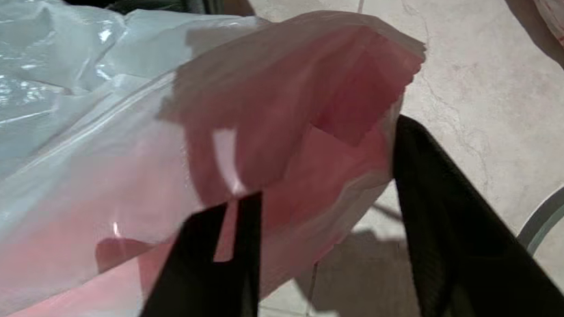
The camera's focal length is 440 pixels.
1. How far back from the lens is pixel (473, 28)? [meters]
0.395 m
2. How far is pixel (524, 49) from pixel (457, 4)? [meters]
0.072 m
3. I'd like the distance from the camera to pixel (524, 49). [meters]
0.392 m
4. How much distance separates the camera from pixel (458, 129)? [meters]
0.404 m
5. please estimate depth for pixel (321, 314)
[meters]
0.445 m
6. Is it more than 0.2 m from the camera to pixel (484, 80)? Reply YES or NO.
YES
